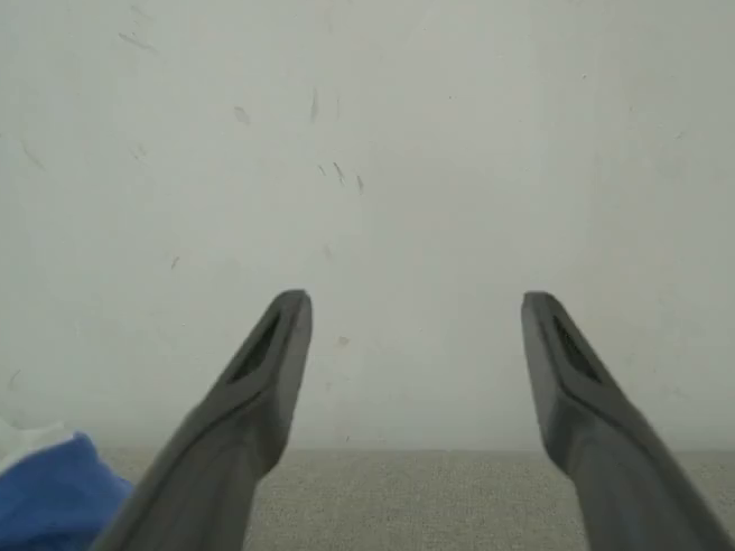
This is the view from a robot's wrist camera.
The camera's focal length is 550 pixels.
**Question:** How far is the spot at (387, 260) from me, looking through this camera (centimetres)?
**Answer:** 49.2 cm.

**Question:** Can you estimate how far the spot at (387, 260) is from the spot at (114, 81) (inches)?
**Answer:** Roughly 10.8 in.

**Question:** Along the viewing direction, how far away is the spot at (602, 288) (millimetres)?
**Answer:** It's about 463 mm away.

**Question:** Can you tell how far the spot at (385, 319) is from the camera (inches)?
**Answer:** It's roughly 20.1 in from the lens.

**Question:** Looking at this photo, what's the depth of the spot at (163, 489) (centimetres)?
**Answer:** Its depth is about 7.1 cm.

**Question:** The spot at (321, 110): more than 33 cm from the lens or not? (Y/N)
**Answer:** Y

